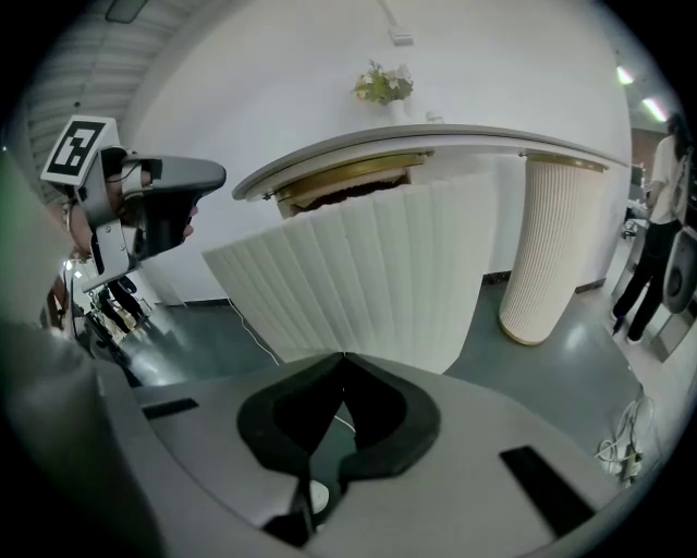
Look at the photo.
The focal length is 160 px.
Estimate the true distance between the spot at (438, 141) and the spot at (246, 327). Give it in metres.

About 1.456 metres.

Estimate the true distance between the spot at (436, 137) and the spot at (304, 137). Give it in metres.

About 0.716 metres.

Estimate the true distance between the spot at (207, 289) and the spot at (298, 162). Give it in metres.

About 1.901 metres.

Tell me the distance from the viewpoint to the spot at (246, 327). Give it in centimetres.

That's 113.5 centimetres.

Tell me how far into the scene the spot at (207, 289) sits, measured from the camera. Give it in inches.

The depth is 55.9 inches.

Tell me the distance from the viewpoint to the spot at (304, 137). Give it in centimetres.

Roughly 62.4 centimetres.

